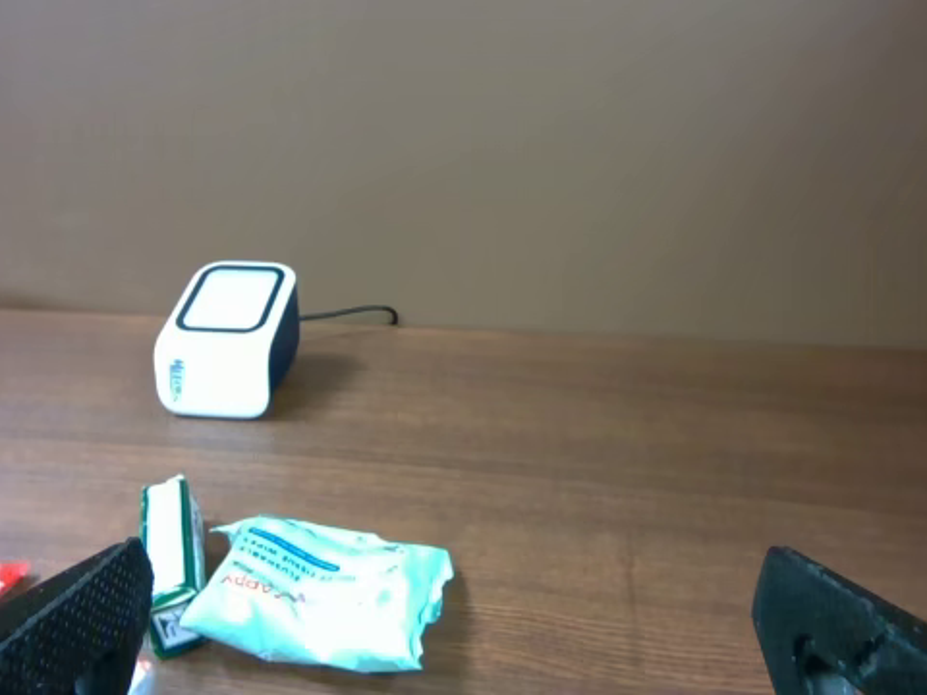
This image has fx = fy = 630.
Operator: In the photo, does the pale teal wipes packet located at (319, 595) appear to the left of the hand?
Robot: yes
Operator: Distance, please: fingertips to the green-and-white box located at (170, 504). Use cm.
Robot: Around 29.0 cm to the green-and-white box located at (170, 504).
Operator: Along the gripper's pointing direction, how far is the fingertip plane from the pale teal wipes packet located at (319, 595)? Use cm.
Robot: Roughly 14.1 cm.
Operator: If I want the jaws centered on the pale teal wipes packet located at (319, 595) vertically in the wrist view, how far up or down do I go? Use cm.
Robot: Target offset 15.3 cm down.
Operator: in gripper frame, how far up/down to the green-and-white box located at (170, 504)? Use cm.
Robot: In the gripper's frame, the vertical correction needed to align with the green-and-white box located at (170, 504) is 14.7 cm down.
